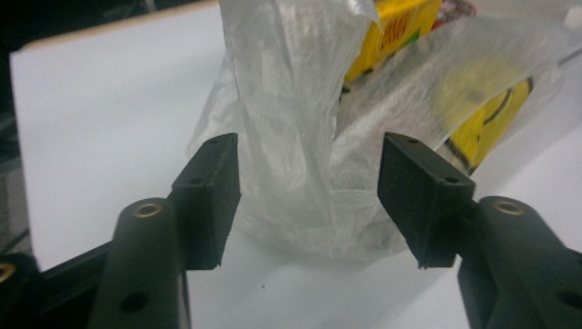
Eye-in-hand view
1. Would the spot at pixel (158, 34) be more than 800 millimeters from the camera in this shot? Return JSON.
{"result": false}
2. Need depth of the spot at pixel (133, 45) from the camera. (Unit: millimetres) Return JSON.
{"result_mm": 336}
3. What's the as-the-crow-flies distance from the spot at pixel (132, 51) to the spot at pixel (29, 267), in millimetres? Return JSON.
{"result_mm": 330}
